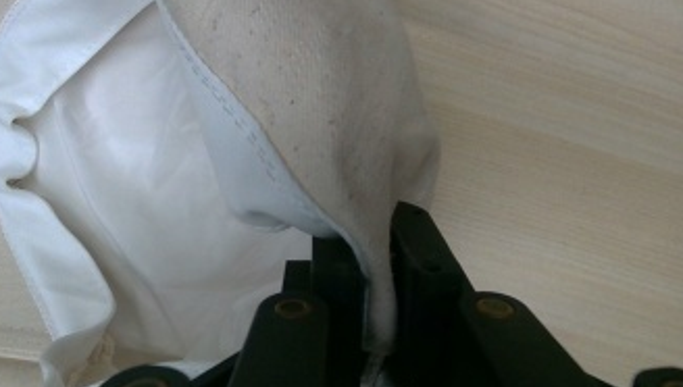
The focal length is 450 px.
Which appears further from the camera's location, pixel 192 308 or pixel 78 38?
pixel 192 308

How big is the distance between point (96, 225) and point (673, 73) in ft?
0.841

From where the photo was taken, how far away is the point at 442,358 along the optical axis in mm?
79

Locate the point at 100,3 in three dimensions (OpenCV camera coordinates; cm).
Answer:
(-10.0, -7.9, 18.6)

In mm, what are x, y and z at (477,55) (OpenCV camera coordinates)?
(55, -56, 186)

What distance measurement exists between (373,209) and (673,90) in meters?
0.165

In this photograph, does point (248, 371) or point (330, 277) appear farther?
point (330, 277)

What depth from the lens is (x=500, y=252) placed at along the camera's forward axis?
0.666 ft

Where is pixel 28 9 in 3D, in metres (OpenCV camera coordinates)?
(-0.133, -0.078, 0.189)

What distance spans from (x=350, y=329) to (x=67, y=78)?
0.603 feet

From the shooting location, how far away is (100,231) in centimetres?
21.1

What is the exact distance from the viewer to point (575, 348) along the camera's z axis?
210mm

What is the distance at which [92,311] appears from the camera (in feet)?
0.712

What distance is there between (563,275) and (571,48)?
9.6 centimetres

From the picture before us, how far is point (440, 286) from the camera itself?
7.6 cm

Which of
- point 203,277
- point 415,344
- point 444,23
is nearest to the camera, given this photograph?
point 415,344

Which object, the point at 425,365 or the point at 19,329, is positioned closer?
the point at 425,365

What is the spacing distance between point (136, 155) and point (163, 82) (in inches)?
1.40

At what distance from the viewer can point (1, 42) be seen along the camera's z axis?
0.634ft

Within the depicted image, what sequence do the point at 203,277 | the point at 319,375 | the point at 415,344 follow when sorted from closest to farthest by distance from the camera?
the point at 319,375, the point at 415,344, the point at 203,277

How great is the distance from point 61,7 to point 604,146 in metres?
0.233

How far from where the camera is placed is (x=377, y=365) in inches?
3.37

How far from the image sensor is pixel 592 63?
18.4 cm
